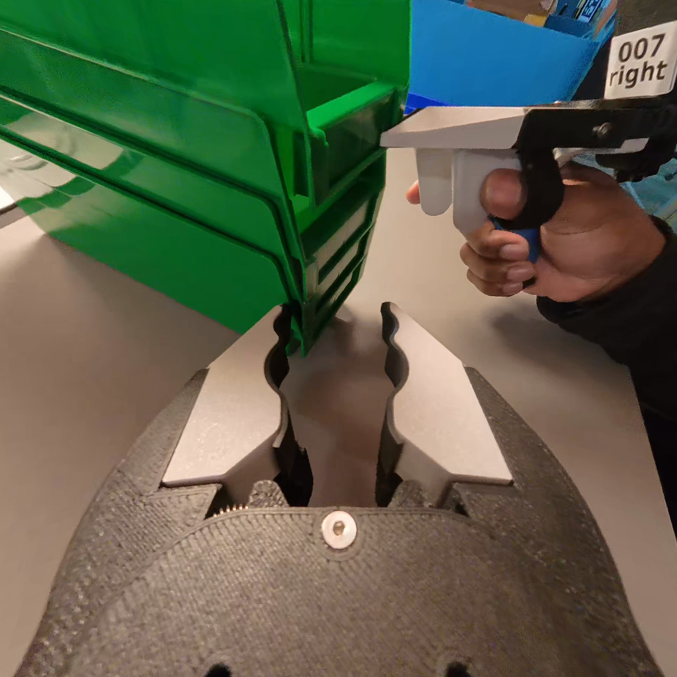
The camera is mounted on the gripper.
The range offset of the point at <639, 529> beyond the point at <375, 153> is 1.3in.
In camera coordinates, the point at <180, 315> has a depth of 8.9in.
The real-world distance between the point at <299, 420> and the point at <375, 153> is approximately 6.3in.
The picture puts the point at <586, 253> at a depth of 7.3in.
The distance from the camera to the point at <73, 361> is 7.6in.
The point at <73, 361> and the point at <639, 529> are 14.9in apart.
